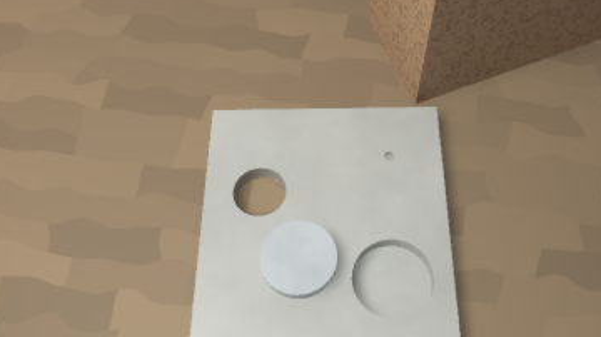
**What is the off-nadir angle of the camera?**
28 deg.

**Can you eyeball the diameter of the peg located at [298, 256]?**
4.1cm.

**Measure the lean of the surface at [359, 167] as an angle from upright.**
90 deg.

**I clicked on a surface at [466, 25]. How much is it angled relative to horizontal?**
90 deg.

